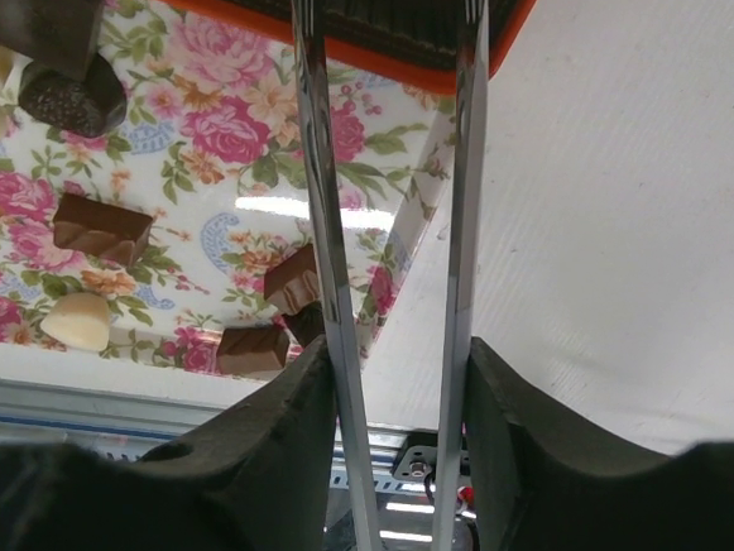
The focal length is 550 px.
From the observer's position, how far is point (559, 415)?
86 millimetres

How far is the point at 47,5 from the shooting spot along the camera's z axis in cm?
16.6

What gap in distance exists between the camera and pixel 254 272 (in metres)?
0.27

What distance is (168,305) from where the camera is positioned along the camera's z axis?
293 mm

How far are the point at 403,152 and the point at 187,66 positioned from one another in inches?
3.28

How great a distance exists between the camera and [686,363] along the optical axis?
1.049 feet

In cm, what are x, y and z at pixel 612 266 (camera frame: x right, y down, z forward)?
(12.1, -0.5, 26.0)

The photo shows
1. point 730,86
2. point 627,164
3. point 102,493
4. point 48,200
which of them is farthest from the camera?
point 48,200

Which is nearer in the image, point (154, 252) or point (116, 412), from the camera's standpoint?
point (154, 252)

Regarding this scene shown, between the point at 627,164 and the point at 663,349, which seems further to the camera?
the point at 663,349

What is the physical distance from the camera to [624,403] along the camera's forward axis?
35.9cm

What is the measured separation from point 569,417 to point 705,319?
10.04 inches

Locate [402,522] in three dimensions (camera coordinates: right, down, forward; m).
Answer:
(0.033, 0.225, 0.493)

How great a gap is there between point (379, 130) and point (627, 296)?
162 mm

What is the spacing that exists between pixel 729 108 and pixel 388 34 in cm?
14.2

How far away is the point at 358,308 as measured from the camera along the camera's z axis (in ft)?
0.95

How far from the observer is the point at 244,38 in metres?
0.18

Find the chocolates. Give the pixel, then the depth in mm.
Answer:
(101, 228), 236 mm
